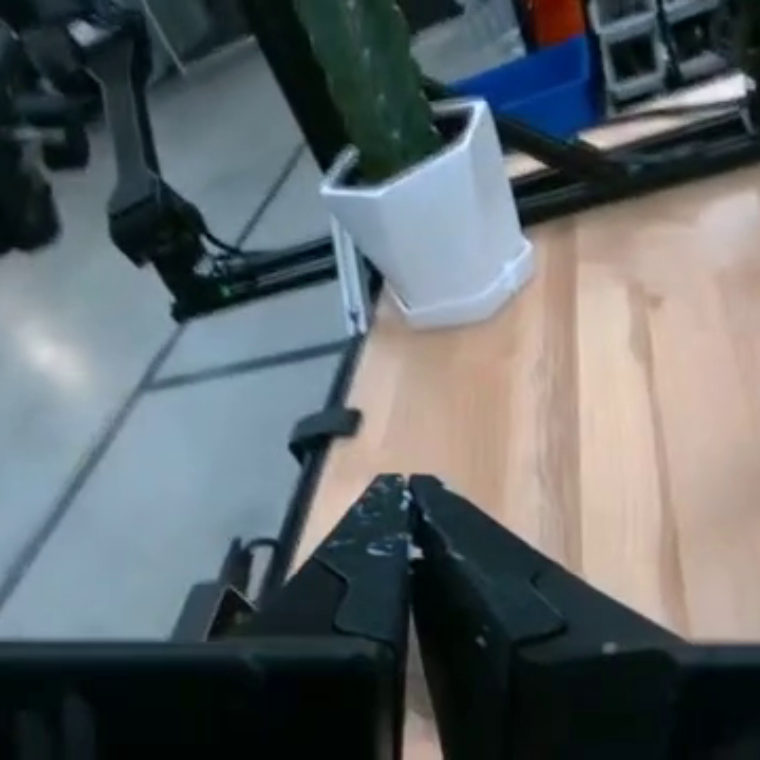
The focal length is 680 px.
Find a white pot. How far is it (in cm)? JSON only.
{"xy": [431, 222], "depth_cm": 51.3}
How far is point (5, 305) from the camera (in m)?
3.98
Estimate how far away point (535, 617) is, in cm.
6.2
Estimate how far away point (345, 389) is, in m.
0.58
